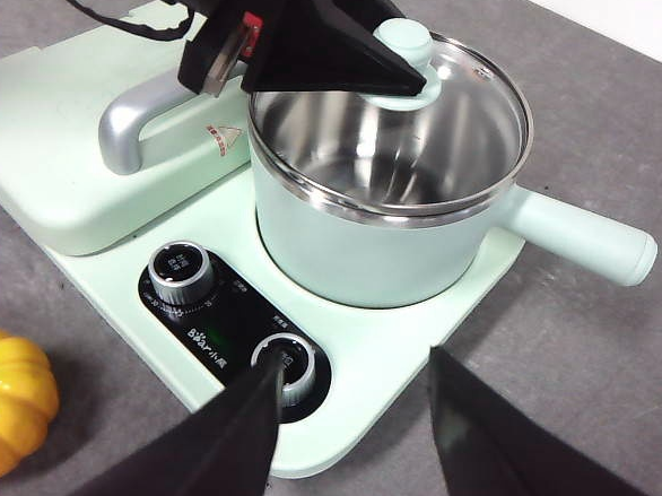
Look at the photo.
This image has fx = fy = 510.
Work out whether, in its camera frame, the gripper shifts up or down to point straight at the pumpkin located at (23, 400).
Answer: Down
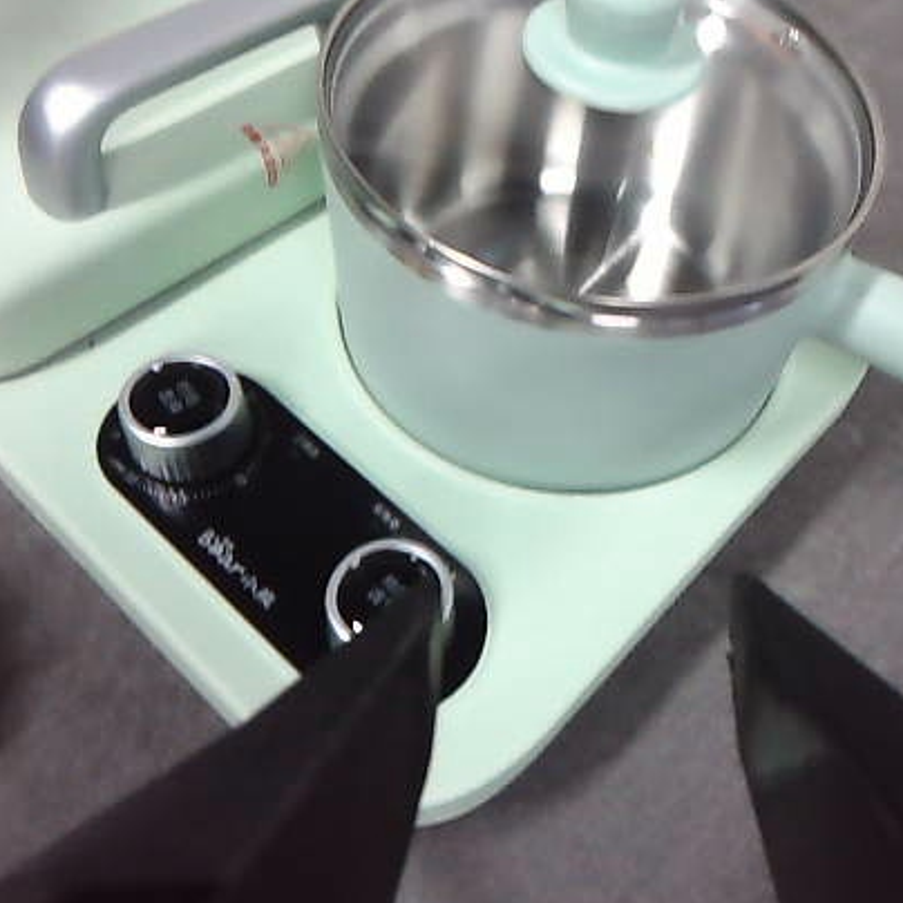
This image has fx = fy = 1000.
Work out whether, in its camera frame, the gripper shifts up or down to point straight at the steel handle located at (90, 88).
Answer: Up
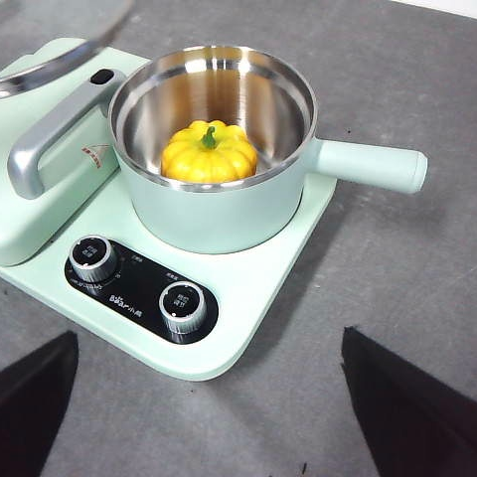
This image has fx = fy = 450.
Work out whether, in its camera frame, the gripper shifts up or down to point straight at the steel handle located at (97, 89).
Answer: Up
